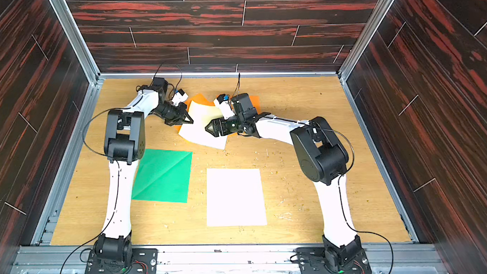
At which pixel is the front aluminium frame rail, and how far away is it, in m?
(263, 268), 0.739 m
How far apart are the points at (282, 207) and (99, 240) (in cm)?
55.8
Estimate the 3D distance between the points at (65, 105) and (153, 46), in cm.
42.3
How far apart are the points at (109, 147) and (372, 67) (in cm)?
104.3
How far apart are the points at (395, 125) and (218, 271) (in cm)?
76.4
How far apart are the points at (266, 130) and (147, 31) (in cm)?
64.5
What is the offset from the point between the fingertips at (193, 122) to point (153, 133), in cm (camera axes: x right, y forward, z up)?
-16.1, -2.1, -4.2
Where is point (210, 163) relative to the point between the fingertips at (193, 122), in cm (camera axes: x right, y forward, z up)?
6.5, -10.6, -14.1
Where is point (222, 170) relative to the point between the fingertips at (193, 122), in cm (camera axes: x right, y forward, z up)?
10.8, -12.2, -16.3
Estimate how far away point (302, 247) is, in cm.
77.1
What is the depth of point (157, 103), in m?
0.856
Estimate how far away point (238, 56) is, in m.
1.185
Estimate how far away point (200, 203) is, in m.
0.869
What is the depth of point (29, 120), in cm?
82.1
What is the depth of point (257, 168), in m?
0.946
